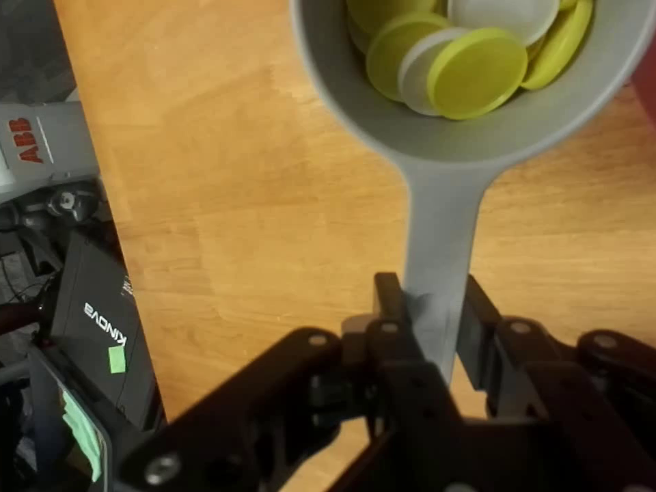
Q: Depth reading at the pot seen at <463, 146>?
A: 13.4 cm
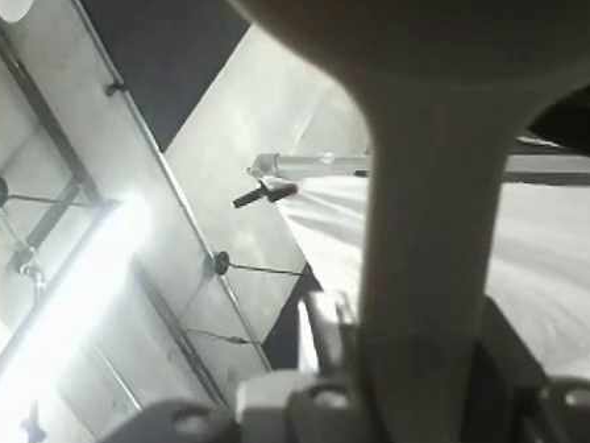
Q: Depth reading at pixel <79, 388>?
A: 412.4 cm
